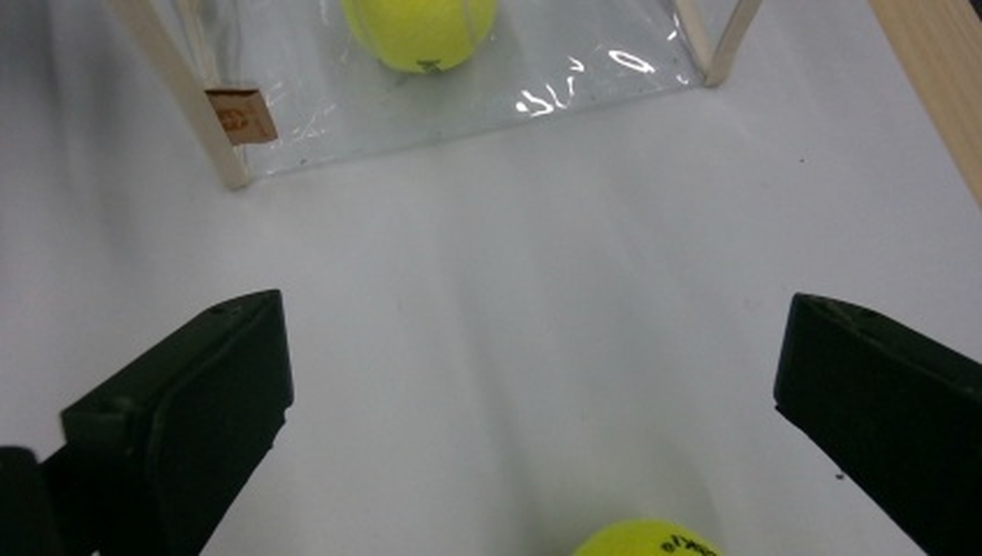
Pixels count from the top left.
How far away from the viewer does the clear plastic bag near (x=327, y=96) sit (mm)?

approx. 243 mm

